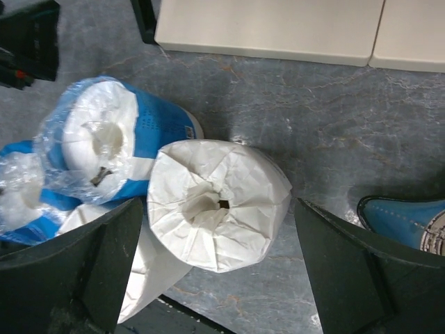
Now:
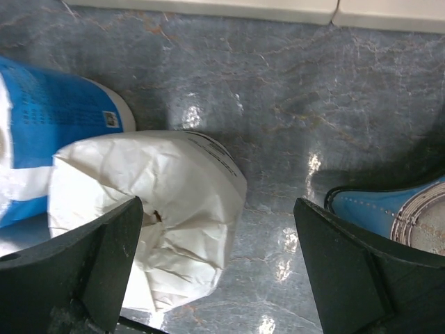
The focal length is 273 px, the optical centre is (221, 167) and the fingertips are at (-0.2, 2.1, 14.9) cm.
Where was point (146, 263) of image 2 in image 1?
[214, 231]
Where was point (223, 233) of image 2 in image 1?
[273, 212]
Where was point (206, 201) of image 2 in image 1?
[262, 188]
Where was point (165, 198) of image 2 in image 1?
[233, 184]
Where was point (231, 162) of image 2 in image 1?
[280, 169]
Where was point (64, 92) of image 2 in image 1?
[164, 109]
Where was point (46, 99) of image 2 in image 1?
[155, 113]
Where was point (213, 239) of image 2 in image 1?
[266, 216]
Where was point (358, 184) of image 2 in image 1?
[390, 199]
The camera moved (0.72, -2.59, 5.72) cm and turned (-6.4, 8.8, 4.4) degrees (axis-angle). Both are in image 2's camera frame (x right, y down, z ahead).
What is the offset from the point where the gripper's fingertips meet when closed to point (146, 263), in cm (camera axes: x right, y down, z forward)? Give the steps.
In image 1: (214, 231)
Lens distortion: small
Without the rotation = (214, 231) rotated by (6.4, -8.8, -4.4) degrees = (176, 202)
Disparity in y = 202 - 263 = -61 px
Pixels from centre = 202 - 167 = 35 px
Depth = (focal length · move down - pixels from centre · move ahead) / disparity = (273 · (-2.59) - 35 · 5.72) / (-61) = (-707.07 - 200.2) / (-61) = -907.27 / (-61) = 14.9 cm
Right of the camera = (x - centre x) · depth / focal length = (146 - 221) · 14.9 / 273 = -4.1 cm
Down from the camera = (y - centre y) · depth / focal length = (263 - 167) · 14.9 / 273 = 5.2 cm
Offset = (right, down, depth) - fingertips = (-4.1, 5.2, 14.9) - (-0.2, 2.1, 14.9) = (-3.9, 3.1, 0.0) cm
Would the fingertips close on that exact spot? no
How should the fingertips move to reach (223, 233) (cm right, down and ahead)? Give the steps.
In image 1: (273, 212)
Lens distortion: small
Without the rotation = (273, 212) rotated by (6.4, -8.8, -4.4) degrees = (232, 178)
Disparity in y = 178 - 233 = -55 px
Pixels from centre = 178 - 167 = 11 px
Depth = (focal length · move down - pixels from centre · move ahead) / disparity = (273 · (-2.59) - 11 · 5.72) / (-55) = (-707.07 - 62.92) / (-55) = -769.99 / (-55) = 14.0 cm
Right of the camera = (x - centre x) · depth / focal length = (223 - 221) · 14.0 / 273 = 0.1 cm
Down from the camera = (y - centre y) · depth / focal length = (233 - 167) · 14.0 / 273 = 3.4 cm
Offset = (right, down, depth) - fingertips = (0.1, 3.4, 14.0) - (-0.2, 2.1, 14.9) = (0.3, 1.3, -0.9) cm
Would the fingertips close on that exact spot? yes
